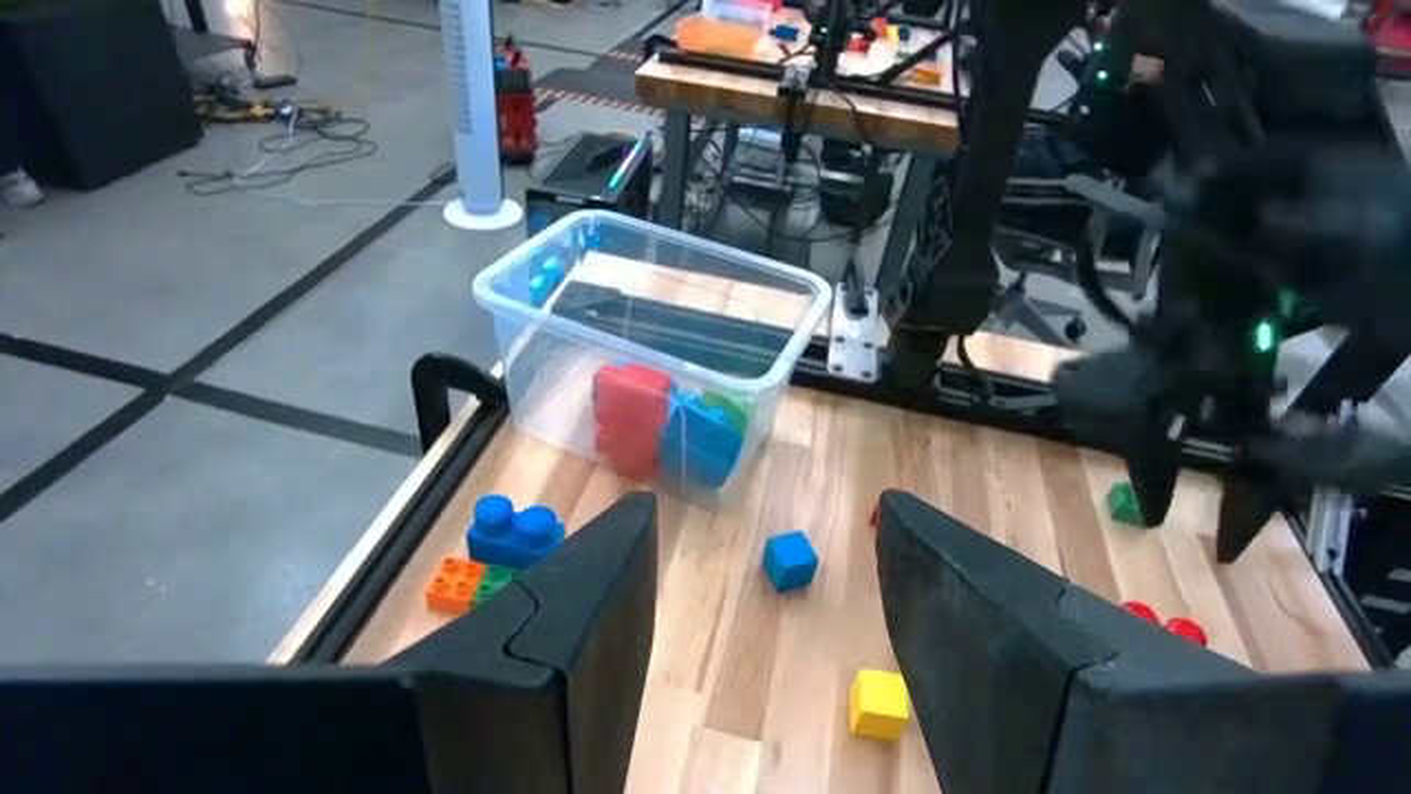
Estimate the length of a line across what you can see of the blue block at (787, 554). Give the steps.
True size ≈ 4.1 cm
Endpoints: (781, 534), (798, 587)
Size in pixels = √((798 - 781)² + (587 - 534)²) = 56 px
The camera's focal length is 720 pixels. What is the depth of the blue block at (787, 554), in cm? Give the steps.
Depth = focal length · true size / size in pixels = 720 · 4.1 / 56 = 52.7 cm
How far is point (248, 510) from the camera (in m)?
1.613
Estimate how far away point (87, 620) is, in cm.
137.5
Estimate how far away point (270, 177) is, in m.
2.959
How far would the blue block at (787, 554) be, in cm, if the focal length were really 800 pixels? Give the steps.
Depth = focal length · true size / size in pixels = 800 · 4.1 / 56 = 58.6 cm
